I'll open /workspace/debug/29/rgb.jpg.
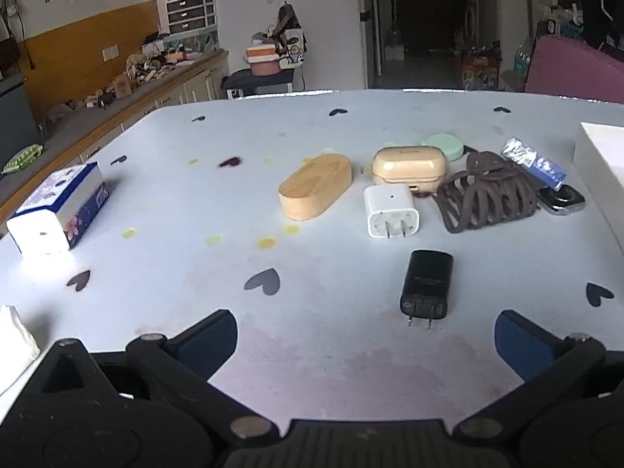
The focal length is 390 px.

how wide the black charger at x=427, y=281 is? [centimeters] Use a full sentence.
In reality, the black charger at x=427, y=281 is 2.9 centimetres wide.
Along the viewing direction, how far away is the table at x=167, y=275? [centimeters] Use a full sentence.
Along the camera's viewing axis, the table at x=167, y=275 is 29.5 centimetres out.
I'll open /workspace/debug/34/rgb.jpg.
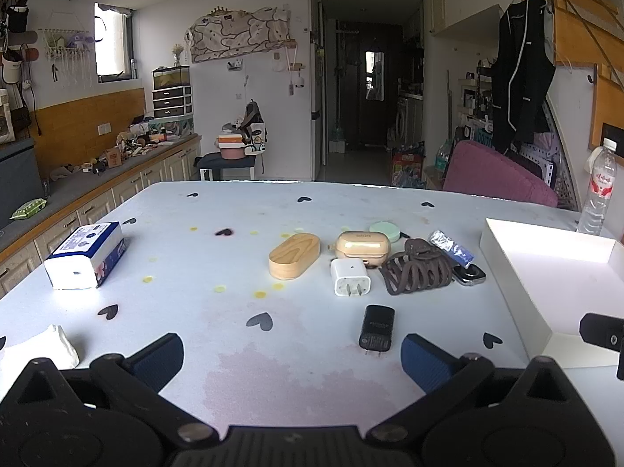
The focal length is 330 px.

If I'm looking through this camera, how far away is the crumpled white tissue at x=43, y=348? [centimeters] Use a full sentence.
The z-distance from the camera to the crumpled white tissue at x=43, y=348 is 25.7 centimetres.
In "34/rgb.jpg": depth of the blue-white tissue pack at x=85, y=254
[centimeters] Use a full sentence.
The blue-white tissue pack at x=85, y=254 appears at a camera distance of 37.4 centimetres.
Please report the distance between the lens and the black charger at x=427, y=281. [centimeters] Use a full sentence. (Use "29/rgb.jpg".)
Judging by eye, the black charger at x=427, y=281 is 25.0 centimetres from the camera.
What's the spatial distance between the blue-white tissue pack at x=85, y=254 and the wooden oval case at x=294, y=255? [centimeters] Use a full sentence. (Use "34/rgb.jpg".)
The distance from the blue-white tissue pack at x=85, y=254 to the wooden oval case at x=294, y=255 is 28.0 centimetres.
